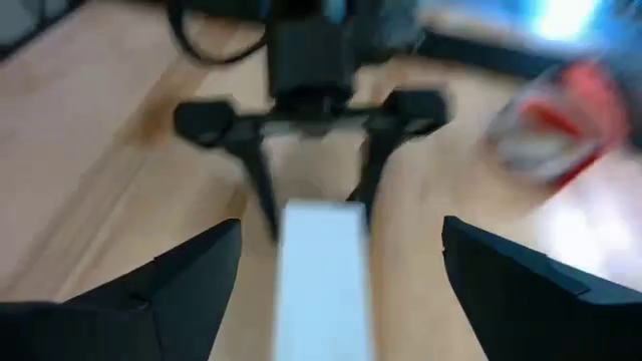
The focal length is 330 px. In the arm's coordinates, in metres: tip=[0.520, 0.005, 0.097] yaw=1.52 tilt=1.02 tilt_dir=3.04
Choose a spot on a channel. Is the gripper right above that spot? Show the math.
Channel: at (321, 271)
Going straight down, the gripper lands at: (325, 310)
Offset right in the image ≈ -0.002 m
Offset up in the image ≈ 0.021 m
Image right, in the arm's axes = (cos(yaw), sin(yaw)) = (cos(1.52), sin(1.52)) = (0.051, 0.999)
Image up, in the arm's axes = (-sin(yaw), cos(yaw)) = (-0.999, 0.051)
Move = offset right × image right + offset up × image up = -0.002 × (0.051, 0.999) + 0.021 × (-0.999, 0.051) = (-0.021, -0.001) m
New position = tip + move = (0.520, 0.005) + (-0.021, -0.001) = (0.499, 0.004) m
Distance to move = √((-0.021)² + (-0.001)²) = 0.021 m
Lined up (within 0.02 m)? 0.021 ≥ 0.02, so no
